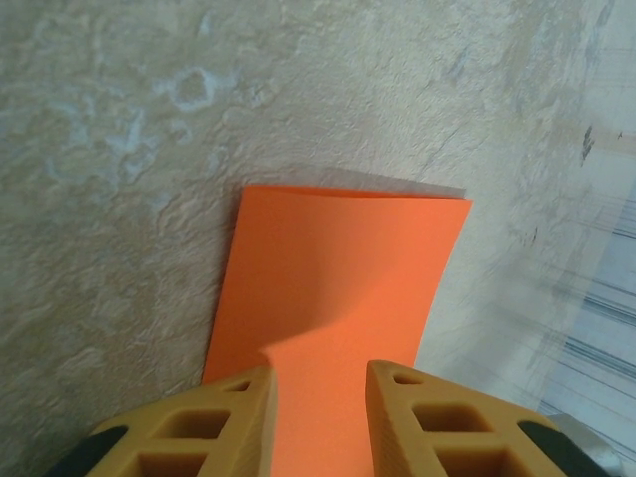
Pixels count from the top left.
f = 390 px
[INFO] the point at (180, 244) depth (from camera): 6 centimeters
[INFO] the paper at pixel (338, 289) depth estimate: 10 centimeters
[INFO] the point at (299, 357) → the paper at pixel (338, 289) length: 2 centimeters
[INFO] distance camera to the point at (548, 224): 24 centimeters
[INFO] estimated depth of the point at (261, 225): 7 centimeters
[INFO] farther target (the point at (374, 426), the point at (520, 204)): the point at (520, 204)
